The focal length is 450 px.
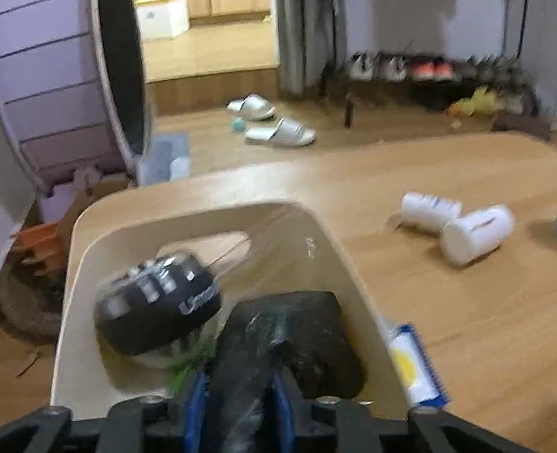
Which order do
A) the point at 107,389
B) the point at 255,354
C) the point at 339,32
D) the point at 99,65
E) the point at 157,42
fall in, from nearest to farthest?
the point at 255,354, the point at 107,389, the point at 99,65, the point at 339,32, the point at 157,42

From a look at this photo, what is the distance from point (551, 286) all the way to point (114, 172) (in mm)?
1049

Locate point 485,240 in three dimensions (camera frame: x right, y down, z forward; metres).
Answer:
(0.147, 0.007, 0.292)

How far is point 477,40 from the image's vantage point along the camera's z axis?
189.0 cm

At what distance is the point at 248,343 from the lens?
13.9 centimetres

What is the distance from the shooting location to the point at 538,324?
0.25m

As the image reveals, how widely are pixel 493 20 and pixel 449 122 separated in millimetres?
654

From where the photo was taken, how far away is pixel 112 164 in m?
1.06

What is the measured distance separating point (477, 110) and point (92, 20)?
1.66 metres

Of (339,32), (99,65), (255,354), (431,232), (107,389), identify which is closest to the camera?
(255,354)

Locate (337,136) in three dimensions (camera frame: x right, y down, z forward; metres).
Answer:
(0.227, -0.348, 1.687)

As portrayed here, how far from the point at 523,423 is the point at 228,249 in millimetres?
196

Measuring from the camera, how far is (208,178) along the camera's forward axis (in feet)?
1.37

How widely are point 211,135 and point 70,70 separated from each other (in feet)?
3.00

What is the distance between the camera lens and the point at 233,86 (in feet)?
6.52

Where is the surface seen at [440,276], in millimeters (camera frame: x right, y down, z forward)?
(114, 33, 294)

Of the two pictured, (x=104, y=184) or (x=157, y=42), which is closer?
(x=104, y=184)

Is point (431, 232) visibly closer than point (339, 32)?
Yes

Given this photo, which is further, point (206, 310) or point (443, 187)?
point (443, 187)

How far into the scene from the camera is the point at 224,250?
0.26 meters

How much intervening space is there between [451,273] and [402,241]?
4.7 centimetres

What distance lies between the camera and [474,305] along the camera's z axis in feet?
0.89

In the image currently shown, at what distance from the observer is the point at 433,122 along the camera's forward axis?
180.7 centimetres
